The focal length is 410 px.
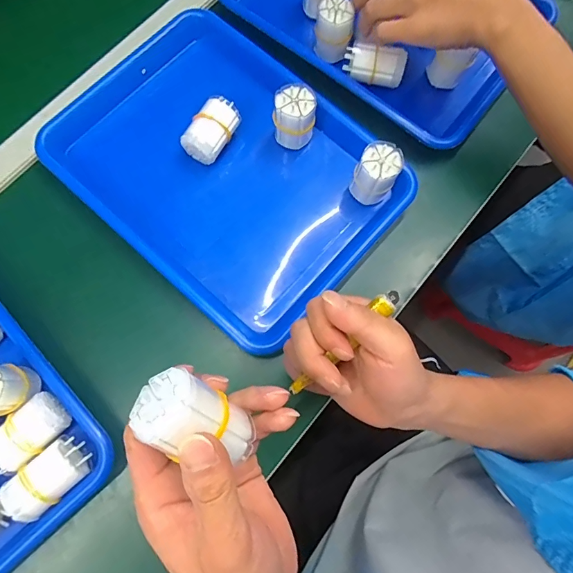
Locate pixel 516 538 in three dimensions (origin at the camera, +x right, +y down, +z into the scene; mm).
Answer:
(166, 181, 296)

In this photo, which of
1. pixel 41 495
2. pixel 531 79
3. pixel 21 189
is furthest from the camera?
pixel 21 189

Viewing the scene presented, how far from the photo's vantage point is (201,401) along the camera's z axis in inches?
8.14

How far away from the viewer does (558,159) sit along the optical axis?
385 millimetres

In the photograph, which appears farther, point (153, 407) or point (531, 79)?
point (531, 79)

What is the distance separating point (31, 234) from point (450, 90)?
48.3 cm

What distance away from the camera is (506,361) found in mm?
1124

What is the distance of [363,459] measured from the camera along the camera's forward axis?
53.7cm

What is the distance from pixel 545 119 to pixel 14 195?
527 mm

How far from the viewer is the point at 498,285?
2.408 feet

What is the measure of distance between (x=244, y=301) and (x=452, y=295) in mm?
572

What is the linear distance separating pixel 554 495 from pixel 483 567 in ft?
0.242

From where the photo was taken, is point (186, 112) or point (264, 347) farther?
point (186, 112)

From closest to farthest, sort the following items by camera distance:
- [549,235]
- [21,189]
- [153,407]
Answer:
[153,407] < [21,189] < [549,235]

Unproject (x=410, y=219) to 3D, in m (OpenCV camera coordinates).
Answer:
(0.145, -0.078, 0.474)

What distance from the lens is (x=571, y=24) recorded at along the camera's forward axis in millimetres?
530

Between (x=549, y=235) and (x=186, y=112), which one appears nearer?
(x=186, y=112)

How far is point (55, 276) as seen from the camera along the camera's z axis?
15.66 inches

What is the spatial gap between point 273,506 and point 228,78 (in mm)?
428

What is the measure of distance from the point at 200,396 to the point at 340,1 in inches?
16.49

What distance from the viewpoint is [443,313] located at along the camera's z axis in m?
1.134

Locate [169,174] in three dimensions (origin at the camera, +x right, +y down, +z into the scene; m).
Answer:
(-0.128, -0.122, 0.441)

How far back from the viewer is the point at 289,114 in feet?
1.271
